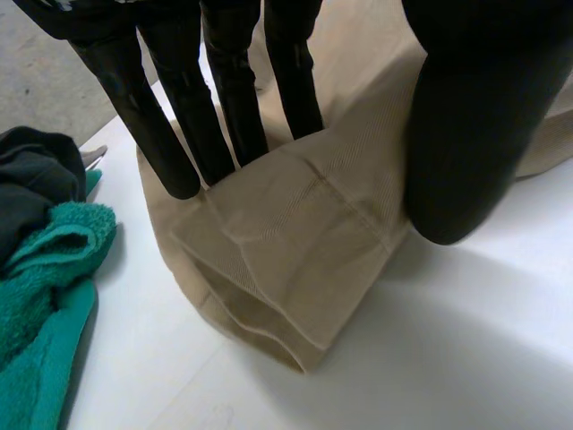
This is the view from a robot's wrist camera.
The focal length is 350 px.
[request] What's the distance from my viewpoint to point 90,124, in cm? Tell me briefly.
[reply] About 56.2 cm from the camera.
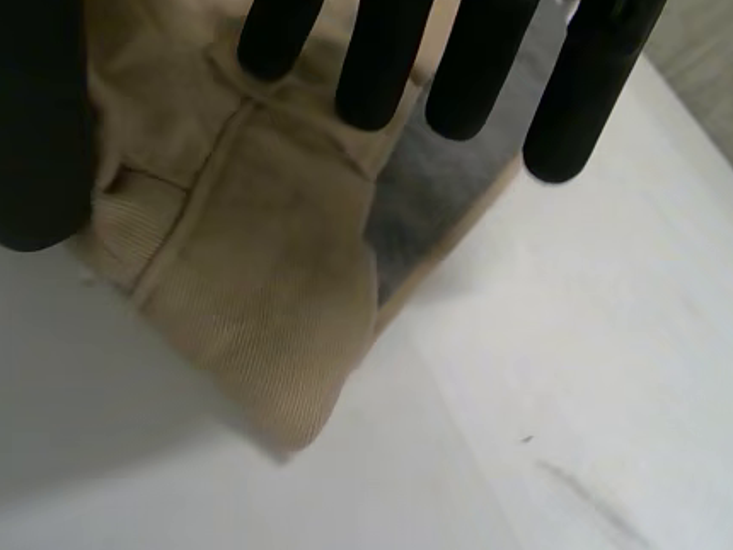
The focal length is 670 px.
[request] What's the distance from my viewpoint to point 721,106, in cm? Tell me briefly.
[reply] About 60.1 cm from the camera.
